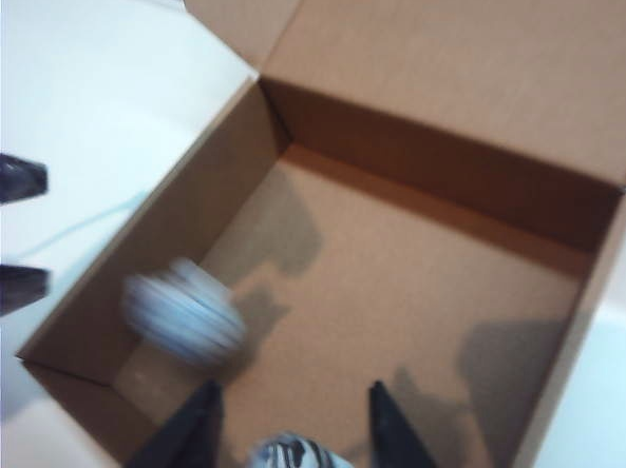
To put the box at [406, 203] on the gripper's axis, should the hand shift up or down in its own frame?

Down.

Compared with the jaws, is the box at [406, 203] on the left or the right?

Right.

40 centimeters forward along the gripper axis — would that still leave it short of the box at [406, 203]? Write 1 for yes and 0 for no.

0

